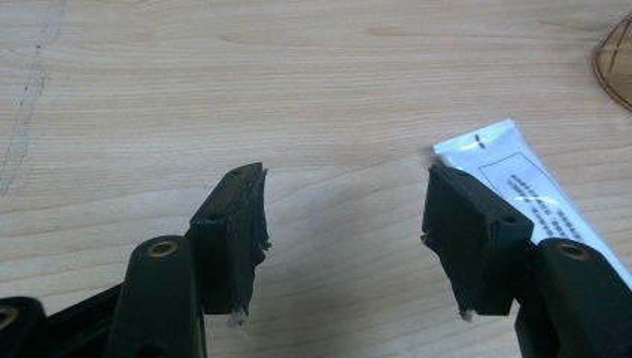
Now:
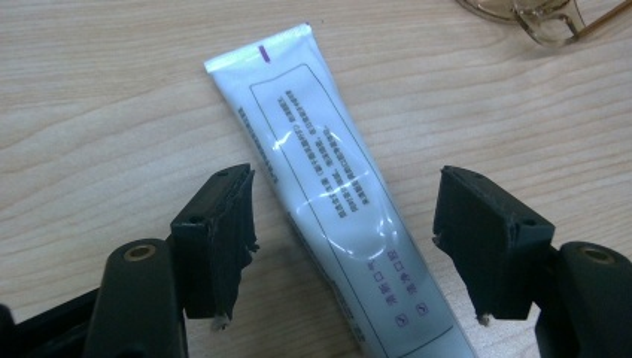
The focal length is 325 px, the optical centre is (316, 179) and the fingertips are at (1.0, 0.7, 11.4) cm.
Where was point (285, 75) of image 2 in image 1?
[504, 160]
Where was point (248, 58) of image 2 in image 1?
[467, 144]
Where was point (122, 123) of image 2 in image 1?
[362, 189]
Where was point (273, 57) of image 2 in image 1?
[487, 145]
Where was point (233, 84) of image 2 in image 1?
[463, 165]
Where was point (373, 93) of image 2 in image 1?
[563, 178]
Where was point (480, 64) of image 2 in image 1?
out of view
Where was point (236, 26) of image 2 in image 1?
[439, 114]
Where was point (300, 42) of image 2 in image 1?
[507, 133]
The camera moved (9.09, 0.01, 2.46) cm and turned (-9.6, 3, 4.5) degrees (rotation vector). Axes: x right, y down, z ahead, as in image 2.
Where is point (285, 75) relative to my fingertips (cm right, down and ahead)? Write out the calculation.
Match in image 1: (504, 160)
Lens distortion: small
With the camera's turn undone = (504, 160) rotated by (9.6, -3, -4.5) degrees = (483, 91)
Parallax in x = 483 - 285 = 198 px
Pixels from centre = 483 - 316 = 167 px
Depth = (focal length * move right - pixels from centre * move ahead) / parallax = (325 * 9.09 - 167 * 2.46) / 198 = (2954.25 - 410.82) / 198 = 2543.43 / 198 = 12.8 cm
Right of the camera = (x - centre x) * depth / focal length = (285 - 316) * 12.8 / 325 = -1.2 cm
Down from the camera = (y - centre y) * depth / focal length = (75 - 179) * 12.8 / 325 = -4.1 cm
Offset = (right, down, depth) - fingertips = (-1.2, -4.1, 12.8) - (1.0, 0.7, 11.4) = (-2.2, -4.8, 1.4) cm
Between the fingers? no
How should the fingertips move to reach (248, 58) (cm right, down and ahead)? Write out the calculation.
Match in image 1: (467, 144)
Lens distortion: small
With the camera's turn undone = (467, 144) rotated by (9.6, -3, -4.5) degrees = (446, 77)
Parallax in x = 446 - 248 = 198 px
Pixels from centre = 446 - 316 = 130 px
Depth = (focal length * move right - pixels from centre * move ahead) / parallax = (325 * 9.09 - 130 * 2.46) / 198 = (2954.25 - 319.8) / 198 = 2634.45 / 198 = 13.3 cm
Right of the camera = (x - centre x) * depth / focal length = (248 - 316) * 13.3 / 325 = -2.8 cm
Down from the camera = (y - centre y) * depth / focal length = (58 - 179) * 13.3 / 325 = -5.0 cm
Offset = (right, down, depth) - fingertips = (-2.8, -5.0, 13.3) - (1.0, 0.7, 11.4) = (-3.8, -5.7, 1.9) cm
Between the fingers? no
